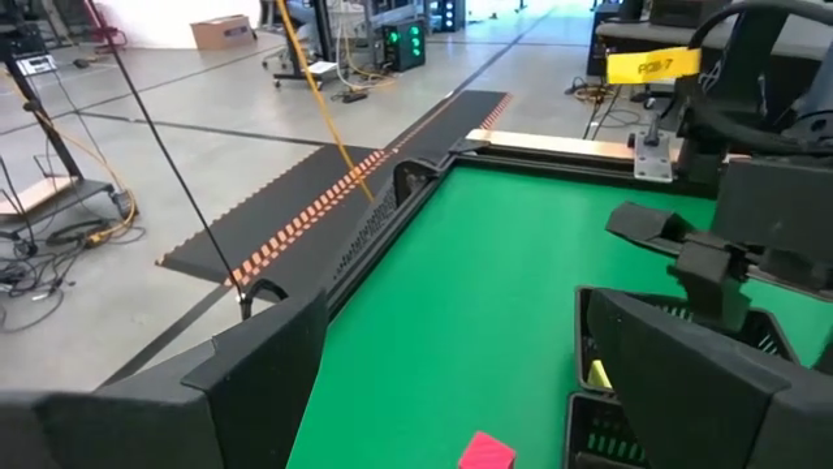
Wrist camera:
Query: Is the small red cube-shaped block on the gripper's right or left side?
Result: right
Query: By how much should the gripper move forward to bring its tips level with the small red cube-shaped block?
Result: 12.6 centimeters
Query: In the wrist cam view, is the small red cube-shaped block up or down from where the gripper points, and by how much?
Result: down 17.9 centimeters
